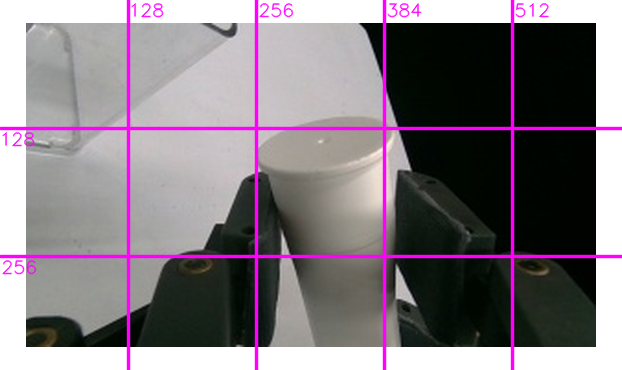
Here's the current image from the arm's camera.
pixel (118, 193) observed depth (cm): 16.3
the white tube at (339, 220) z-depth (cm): 8.2
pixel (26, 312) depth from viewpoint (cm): 12.2
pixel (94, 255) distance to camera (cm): 14.6
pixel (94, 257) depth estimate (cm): 14.5
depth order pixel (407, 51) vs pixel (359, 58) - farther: pixel (407, 51)
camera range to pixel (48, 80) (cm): 10.9
